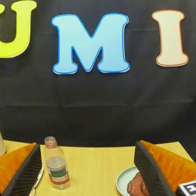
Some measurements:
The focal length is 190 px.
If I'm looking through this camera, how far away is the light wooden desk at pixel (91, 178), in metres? It's 0.573 metres away.
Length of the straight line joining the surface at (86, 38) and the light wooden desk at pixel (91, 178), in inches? Close to 24.9 inches.
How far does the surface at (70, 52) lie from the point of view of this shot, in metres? Close to 0.771 metres.
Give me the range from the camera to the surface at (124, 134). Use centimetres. Roughly 85.6 centimetres from the viewpoint.
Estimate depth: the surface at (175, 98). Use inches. Around 31.7 inches.
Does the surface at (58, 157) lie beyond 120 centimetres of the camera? No.
